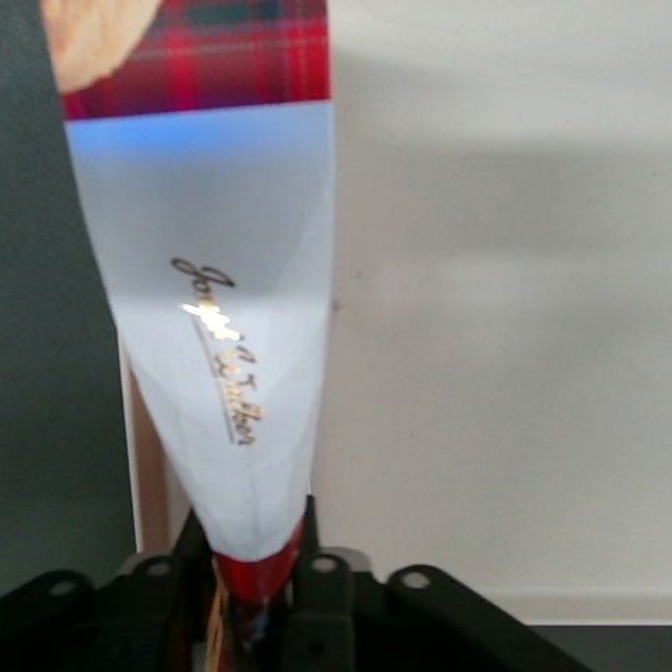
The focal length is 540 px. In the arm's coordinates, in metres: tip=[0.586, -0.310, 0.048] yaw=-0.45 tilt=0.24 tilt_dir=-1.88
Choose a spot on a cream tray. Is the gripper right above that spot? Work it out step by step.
Cream tray: at (511, 350)
Going straight down, the gripper lands at: (249, 517)
Error right in the image: about 0.092 m
Error up in the image: about 0.035 m
Image right, in the arm's axes = (cos(yaw), sin(yaw)) = (cos(-0.45), sin(-0.45)) = (0.900, -0.435)
Image up, in the arm's axes = (-sin(yaw), cos(yaw)) = (0.435, 0.900)
Move = error right * image right + error up * image up = 0.092 * (0.900, -0.435) + 0.035 * (0.435, 0.900) = (0.098, -0.009) m
Goal = tip + move = (0.586, -0.310) + (0.098, -0.009) = (0.684, -0.319) m
Distance to move = sqrt(0.098^2 + (-0.009)^2) = 0.098 m
Lined up (within 0.02 m)? 0.098 >= 0.02, so no
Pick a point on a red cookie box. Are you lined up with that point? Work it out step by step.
Red cookie box: at (214, 294)
Going straight down, the gripper lands at: (249, 517)
Error right in the image: about 0.000 m
Error up in the image: about 0.088 m
Image right, in the arm's axes = (cos(yaw), sin(yaw)) = (cos(-0.45), sin(-0.45)) = (0.900, -0.435)
Image up, in the arm's axes = (-sin(yaw), cos(yaw)) = (0.435, 0.900)
Move = error right * image right + error up * image up = 0.000 * (0.900, -0.435) + 0.088 * (0.435, 0.900) = (0.038, 0.079) m
Goal = tip + move = (0.586, -0.310) + (0.038, 0.079) = (0.624, -0.231) m
Distance to move = sqrt(0.038^2 + 0.079^2) = 0.088 m
Lined up (within 0.02 m)? 0.088 >= 0.02, so no
